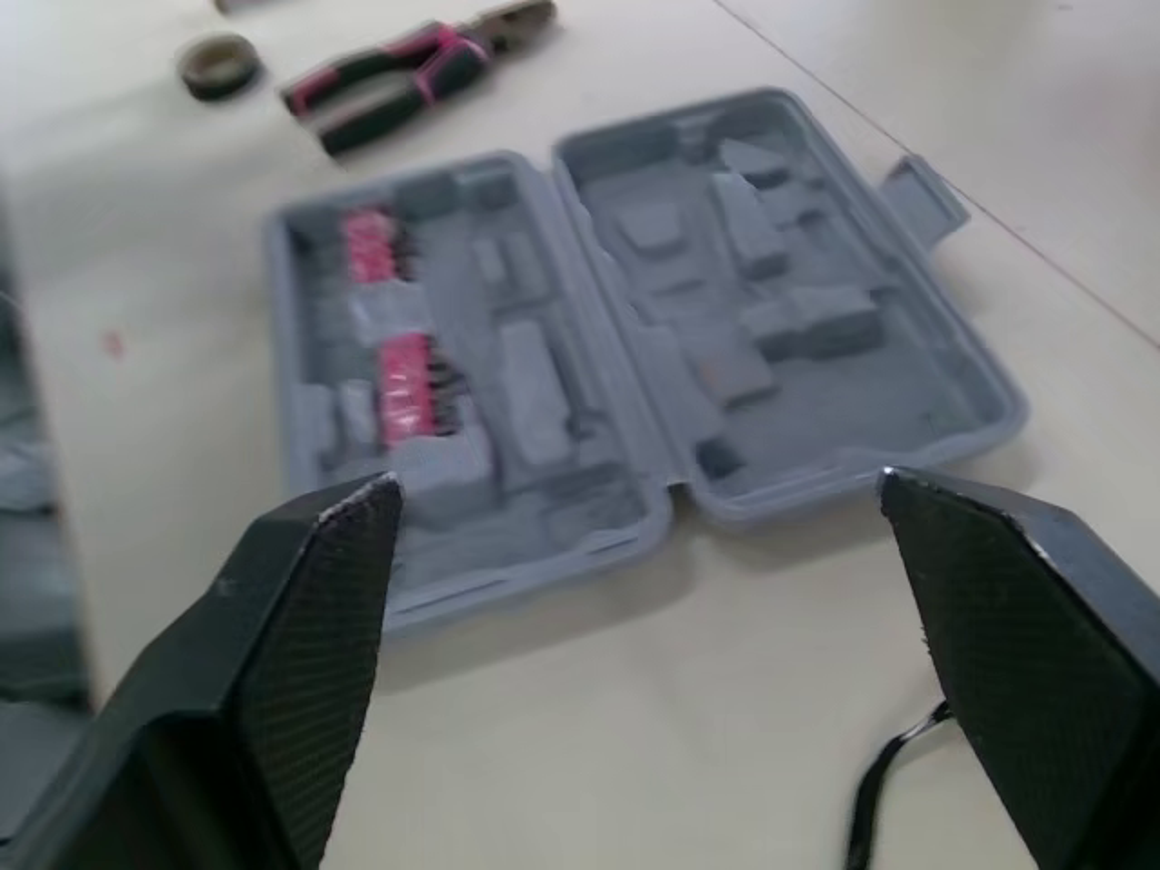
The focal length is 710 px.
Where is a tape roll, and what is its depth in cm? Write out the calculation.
Location: (223, 67)
Opposite edges: (184, 84), (255, 48)
Size in the image = √((255 - 184)² + (84 - 48)²) = 80 px
Physical size ≈ 4.3 cm
Distance from the camera = focal length · physical size / size in the image = 710 · 4.3 / 80 = 38.2 cm
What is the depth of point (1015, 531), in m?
0.07
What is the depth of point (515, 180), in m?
0.31
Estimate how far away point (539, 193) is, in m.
0.30
